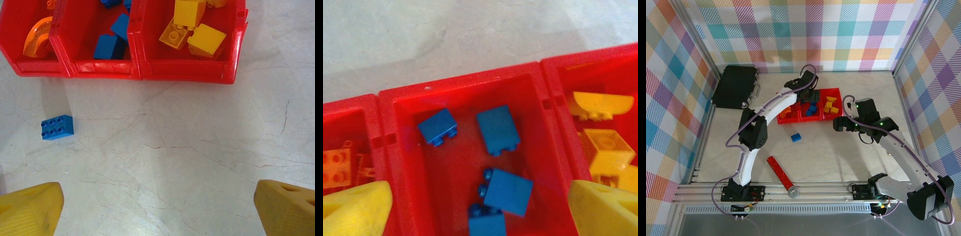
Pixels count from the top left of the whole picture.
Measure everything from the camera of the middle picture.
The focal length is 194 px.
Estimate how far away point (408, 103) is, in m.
0.143
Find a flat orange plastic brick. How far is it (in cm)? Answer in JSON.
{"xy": [335, 167], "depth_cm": 16.2}
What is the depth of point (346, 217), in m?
0.063
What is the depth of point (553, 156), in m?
0.138
